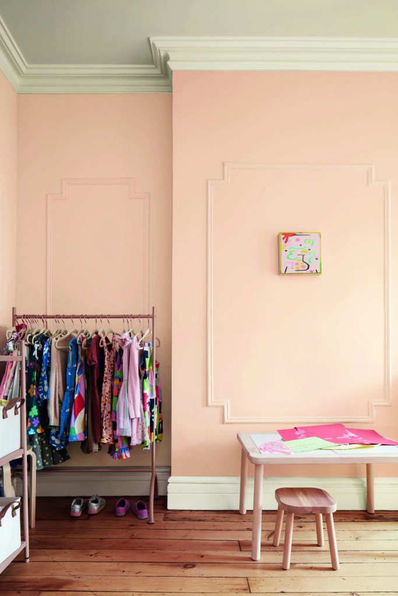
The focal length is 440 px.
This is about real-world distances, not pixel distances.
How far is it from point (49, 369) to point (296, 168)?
7.37 feet

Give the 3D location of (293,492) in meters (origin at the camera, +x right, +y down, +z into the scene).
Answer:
(0.53, 1.09, 2.44)

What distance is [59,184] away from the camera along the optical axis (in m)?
3.44

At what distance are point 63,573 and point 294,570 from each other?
120cm

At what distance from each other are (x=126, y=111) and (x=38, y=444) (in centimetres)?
257

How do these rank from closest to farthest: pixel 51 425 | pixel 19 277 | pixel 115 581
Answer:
1. pixel 115 581
2. pixel 51 425
3. pixel 19 277

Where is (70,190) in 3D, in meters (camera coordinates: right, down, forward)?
(-1.01, -0.85, 3.44)

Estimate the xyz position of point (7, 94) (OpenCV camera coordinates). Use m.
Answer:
(-1.44, -1.54, 3.30)

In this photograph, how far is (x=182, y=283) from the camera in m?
3.14

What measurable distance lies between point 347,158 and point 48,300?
2493mm

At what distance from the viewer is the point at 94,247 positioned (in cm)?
341

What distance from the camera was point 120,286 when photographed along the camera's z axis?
3.39 m

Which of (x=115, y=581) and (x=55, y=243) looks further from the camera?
(x=55, y=243)

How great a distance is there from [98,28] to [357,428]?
330 centimetres

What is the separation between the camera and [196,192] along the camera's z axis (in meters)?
3.17

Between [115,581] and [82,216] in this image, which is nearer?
[115,581]

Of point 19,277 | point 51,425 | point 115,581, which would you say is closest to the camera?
point 115,581

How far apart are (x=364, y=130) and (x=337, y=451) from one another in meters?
2.27

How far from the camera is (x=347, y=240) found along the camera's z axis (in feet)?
10.4

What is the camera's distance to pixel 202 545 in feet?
8.32

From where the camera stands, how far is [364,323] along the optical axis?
3160 millimetres

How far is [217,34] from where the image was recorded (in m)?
3.01
